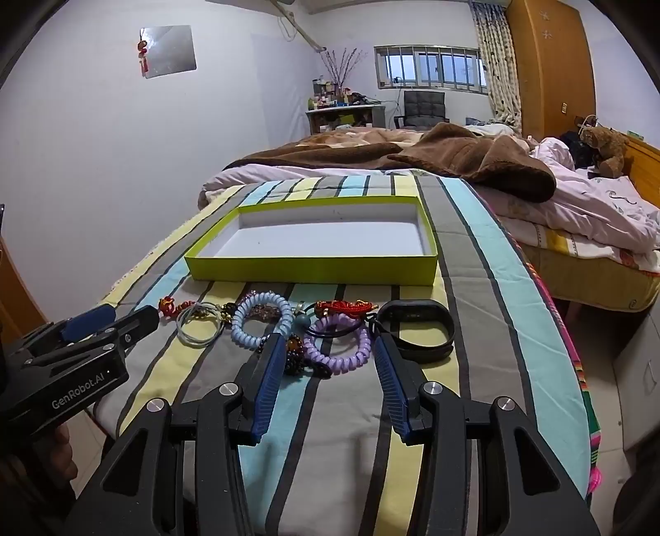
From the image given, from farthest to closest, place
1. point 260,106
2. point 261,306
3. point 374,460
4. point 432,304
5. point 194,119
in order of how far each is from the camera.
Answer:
1. point 260,106
2. point 194,119
3. point 261,306
4. point 432,304
5. point 374,460

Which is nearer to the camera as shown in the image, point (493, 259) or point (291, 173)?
point (493, 259)

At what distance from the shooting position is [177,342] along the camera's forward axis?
0.208m

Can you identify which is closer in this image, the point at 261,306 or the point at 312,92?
the point at 261,306

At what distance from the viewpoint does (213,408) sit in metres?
0.066

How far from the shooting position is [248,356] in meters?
0.187

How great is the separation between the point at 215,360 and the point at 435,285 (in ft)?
0.688

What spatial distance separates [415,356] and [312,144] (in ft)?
3.703

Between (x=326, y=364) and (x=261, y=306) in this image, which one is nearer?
(x=326, y=364)

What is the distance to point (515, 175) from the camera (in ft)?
1.499

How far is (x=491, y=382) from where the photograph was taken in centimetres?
13.8

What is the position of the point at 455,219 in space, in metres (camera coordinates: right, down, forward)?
(0.184, -0.084, 0.328)

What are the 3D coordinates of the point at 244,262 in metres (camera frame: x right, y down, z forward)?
(-0.088, -0.015, 0.256)

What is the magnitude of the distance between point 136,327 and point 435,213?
15.13 inches

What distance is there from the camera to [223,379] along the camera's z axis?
0.170 meters

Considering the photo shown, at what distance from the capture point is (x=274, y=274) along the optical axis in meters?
0.257

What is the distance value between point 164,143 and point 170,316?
1.391 meters

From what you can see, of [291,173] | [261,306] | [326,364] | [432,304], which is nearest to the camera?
[326,364]

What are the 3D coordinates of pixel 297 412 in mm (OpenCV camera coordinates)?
(-20, 88, 147)

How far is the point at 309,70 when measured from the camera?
6.864 ft

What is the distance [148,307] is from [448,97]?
2.897 meters

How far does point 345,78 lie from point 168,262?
293.1 cm

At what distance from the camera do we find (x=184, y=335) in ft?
0.688
